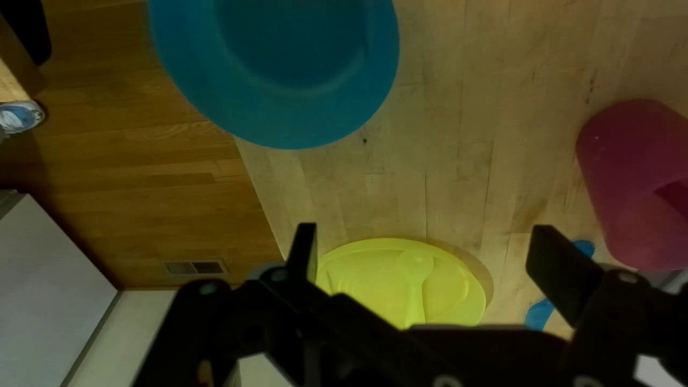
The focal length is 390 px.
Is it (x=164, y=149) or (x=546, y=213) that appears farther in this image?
(x=164, y=149)

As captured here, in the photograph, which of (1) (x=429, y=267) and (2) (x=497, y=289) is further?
(2) (x=497, y=289)

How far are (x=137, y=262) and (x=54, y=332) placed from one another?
43.2 centimetres

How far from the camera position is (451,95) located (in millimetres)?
251

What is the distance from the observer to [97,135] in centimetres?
144.6

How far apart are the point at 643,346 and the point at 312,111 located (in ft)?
0.650

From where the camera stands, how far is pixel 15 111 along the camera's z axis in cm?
132.3

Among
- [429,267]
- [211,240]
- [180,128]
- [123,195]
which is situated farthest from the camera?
[211,240]

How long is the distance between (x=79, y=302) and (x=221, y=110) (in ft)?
6.954

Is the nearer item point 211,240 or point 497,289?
point 497,289

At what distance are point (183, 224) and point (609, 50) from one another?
1773 millimetres

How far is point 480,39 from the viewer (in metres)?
0.226

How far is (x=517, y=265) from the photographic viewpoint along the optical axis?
364 millimetres

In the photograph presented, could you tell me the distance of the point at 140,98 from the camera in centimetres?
131.5

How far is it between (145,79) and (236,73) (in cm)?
121.2

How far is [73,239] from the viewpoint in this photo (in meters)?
1.887

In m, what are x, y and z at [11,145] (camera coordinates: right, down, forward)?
(-1.284, -0.189, 1.510)

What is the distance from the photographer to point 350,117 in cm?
22.2

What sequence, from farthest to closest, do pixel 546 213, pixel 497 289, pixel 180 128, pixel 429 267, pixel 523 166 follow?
pixel 180 128, pixel 497 289, pixel 429 267, pixel 546 213, pixel 523 166

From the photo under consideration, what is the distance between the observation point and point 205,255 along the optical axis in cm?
188.7

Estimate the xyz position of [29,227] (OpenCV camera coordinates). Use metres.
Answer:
(-1.316, 0.134, 1.640)

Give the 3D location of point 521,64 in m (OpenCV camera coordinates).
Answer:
(0.103, -0.077, 0.234)

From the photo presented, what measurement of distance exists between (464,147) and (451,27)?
8.5 centimetres
